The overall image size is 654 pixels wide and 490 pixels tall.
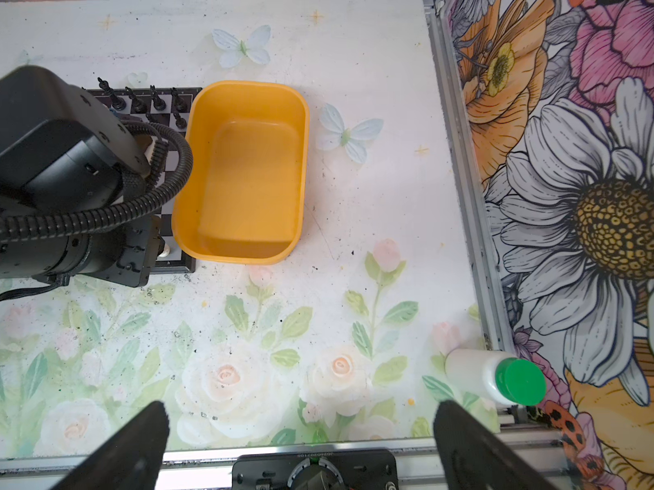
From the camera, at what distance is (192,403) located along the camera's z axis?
0.332m

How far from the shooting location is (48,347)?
329 mm

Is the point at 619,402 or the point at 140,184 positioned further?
the point at 619,402

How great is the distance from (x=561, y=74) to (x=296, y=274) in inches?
15.84

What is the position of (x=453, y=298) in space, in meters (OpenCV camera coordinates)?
(0.176, 0.073, 0.406)

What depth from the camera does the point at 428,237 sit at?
428mm

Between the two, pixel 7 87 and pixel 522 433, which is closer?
pixel 7 87

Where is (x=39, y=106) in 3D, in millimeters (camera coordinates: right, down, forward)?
(-134, -60, 119)

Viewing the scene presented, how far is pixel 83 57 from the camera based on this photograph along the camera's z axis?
0.454 meters

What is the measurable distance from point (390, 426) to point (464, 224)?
0.291 m

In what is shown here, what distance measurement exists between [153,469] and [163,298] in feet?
1.098

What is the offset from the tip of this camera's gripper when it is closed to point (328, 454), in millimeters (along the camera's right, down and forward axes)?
(11, 108, 131)

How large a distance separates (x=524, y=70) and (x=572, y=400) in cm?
41.3

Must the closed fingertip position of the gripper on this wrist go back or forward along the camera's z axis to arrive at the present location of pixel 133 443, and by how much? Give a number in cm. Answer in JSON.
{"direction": "back", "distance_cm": 2.3}

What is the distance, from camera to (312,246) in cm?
40.5

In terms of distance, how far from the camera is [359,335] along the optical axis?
1.240 feet

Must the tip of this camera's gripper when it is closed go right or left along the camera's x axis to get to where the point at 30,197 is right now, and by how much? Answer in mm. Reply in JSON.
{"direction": "left", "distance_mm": 148}

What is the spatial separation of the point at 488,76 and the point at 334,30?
0.897ft

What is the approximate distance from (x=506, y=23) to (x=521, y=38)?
48mm

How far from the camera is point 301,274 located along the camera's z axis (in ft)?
1.286

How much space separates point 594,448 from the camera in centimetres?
33.3

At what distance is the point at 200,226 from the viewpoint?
38.5 centimetres

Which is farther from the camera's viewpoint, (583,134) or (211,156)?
(211,156)

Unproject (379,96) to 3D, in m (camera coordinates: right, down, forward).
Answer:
(0.086, -0.234, 0.489)

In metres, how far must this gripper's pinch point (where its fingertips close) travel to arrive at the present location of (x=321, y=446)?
0.175

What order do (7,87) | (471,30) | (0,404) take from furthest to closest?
(471,30), (0,404), (7,87)

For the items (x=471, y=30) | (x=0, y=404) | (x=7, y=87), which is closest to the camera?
(x=7, y=87)
